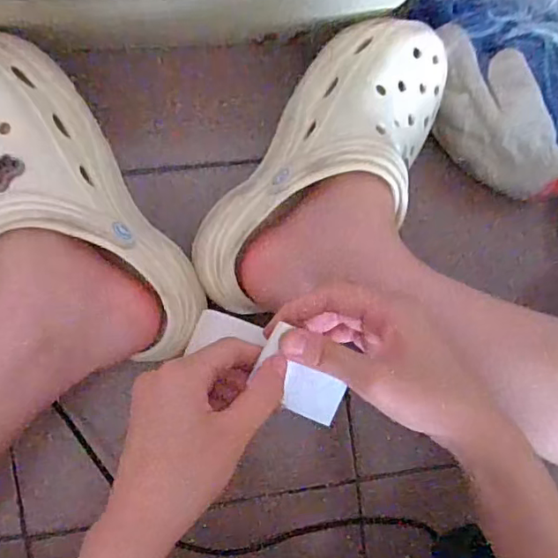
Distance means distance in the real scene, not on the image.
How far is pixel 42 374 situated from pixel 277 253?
0.189 metres

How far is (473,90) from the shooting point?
491mm

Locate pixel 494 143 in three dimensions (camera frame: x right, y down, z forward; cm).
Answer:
(17.8, -10.6, 49.2)

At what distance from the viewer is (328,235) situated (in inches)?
16.26

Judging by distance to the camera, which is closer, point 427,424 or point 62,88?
point 427,424

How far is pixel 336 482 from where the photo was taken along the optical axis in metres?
0.500

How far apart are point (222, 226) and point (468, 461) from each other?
0.812 ft

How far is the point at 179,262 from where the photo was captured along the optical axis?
441 mm

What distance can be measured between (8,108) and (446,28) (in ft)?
1.151

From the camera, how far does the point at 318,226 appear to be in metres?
0.415

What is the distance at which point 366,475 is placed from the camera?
0.503 metres

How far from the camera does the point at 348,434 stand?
20.07 inches

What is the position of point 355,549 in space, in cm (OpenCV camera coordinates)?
(7.3, 25.9, 48.8)

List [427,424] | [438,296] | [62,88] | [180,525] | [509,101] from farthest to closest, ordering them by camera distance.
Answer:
[509,101]
[62,88]
[438,296]
[427,424]
[180,525]

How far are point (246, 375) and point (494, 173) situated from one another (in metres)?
0.317

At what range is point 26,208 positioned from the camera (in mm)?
370

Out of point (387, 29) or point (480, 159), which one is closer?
point (387, 29)

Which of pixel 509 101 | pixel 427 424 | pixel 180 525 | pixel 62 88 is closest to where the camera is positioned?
pixel 180 525

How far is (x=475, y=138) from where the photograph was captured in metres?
0.502

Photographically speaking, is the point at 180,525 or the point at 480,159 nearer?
the point at 180,525

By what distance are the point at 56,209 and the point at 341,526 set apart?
0.367 m

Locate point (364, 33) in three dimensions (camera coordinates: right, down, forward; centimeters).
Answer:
(6.4, -17.8, 46.0)

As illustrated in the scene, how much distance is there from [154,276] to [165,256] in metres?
0.029
